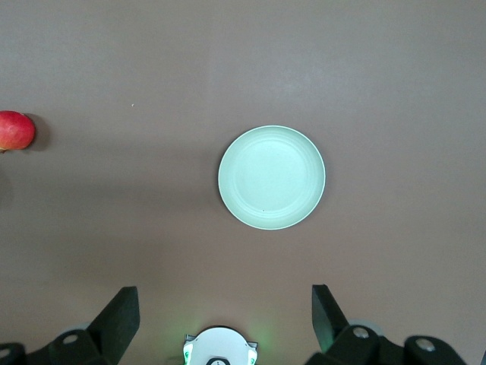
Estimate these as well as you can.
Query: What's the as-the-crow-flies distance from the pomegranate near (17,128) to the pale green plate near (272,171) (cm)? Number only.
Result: 52.0
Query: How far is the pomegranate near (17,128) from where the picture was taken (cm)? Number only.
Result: 57.9
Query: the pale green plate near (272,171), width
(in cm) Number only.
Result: 22.5
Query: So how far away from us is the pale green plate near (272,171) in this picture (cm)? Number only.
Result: 63.6
